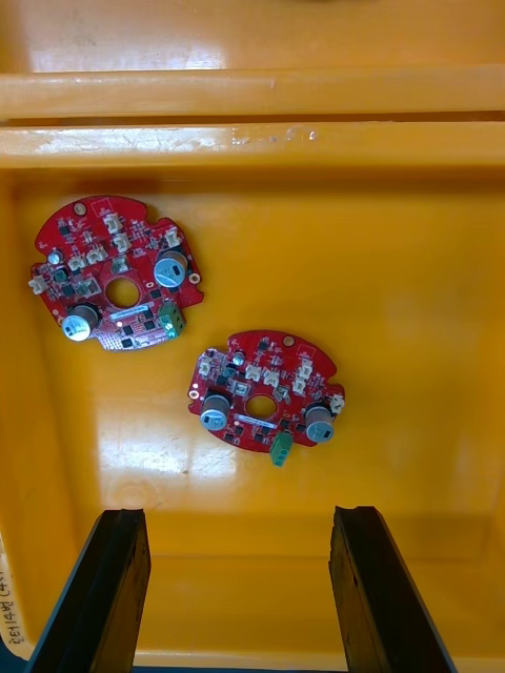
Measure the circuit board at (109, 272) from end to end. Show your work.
Actual size ≈ 8.5 cm
Opposite edges: (43, 262), (195, 285)
Apparent size = √((195 - 43)² + (285 - 262)²) = 154 px
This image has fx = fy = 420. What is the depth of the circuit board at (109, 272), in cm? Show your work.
Distance = focal length · actual size / apparent size = 420 · 8.5 / 154 = 23.2 cm
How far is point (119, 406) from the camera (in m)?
0.27
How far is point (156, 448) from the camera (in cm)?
27.9
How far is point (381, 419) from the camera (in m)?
0.27
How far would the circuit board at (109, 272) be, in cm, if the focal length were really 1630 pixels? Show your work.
Distance = focal length · actual size / apparent size = 1630 · 8.5 / 154 = 90.0 cm
